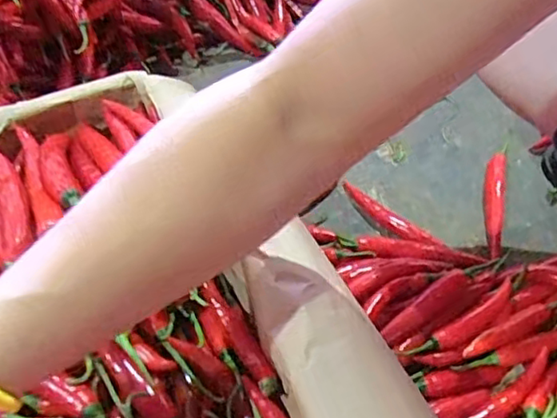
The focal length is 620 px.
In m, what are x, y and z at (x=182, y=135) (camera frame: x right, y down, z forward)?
(-0.044, -0.034, 0.287)

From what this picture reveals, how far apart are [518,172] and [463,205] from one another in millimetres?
93

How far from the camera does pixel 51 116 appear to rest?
0.502 m

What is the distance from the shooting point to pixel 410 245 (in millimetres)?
654

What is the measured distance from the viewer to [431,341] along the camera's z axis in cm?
55.8

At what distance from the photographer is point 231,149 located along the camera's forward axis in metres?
0.288

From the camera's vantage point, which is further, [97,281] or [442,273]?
[442,273]

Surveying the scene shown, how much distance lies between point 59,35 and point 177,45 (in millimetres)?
169

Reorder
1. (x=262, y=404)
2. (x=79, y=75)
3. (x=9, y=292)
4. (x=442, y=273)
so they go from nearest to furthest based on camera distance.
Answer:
1. (x=9, y=292)
2. (x=262, y=404)
3. (x=442, y=273)
4. (x=79, y=75)

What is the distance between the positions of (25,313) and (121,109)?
265 millimetres

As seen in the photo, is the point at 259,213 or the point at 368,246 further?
the point at 368,246

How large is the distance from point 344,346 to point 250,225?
0.113 m

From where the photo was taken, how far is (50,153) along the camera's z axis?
1.484 ft

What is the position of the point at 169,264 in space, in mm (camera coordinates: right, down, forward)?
(-51, 26, 288)

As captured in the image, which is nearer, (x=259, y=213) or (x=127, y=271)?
(x=127, y=271)

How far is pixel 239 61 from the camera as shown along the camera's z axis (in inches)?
34.97

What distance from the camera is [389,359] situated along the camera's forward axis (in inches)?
14.67

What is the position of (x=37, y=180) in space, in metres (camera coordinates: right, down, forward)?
(-0.170, -0.020, 0.439)

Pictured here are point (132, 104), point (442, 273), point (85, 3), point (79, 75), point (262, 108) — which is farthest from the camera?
point (79, 75)

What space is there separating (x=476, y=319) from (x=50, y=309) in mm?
434

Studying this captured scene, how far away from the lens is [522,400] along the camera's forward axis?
557 millimetres

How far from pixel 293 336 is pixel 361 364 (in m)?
0.044

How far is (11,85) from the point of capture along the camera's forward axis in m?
0.701
